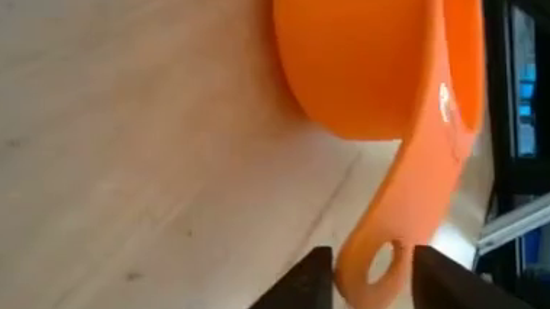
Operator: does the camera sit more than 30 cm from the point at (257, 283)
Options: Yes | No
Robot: No
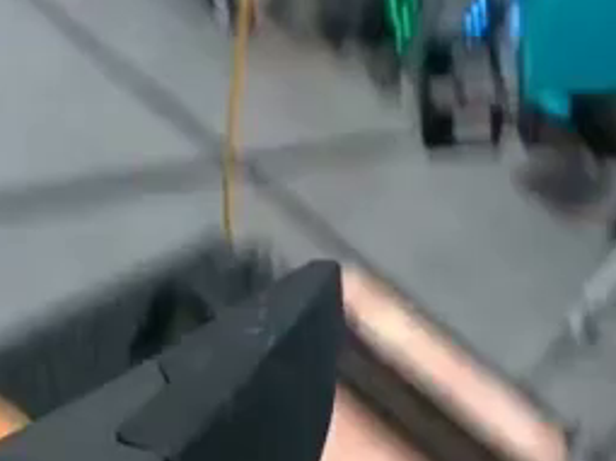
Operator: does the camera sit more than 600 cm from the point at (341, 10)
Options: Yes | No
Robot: No
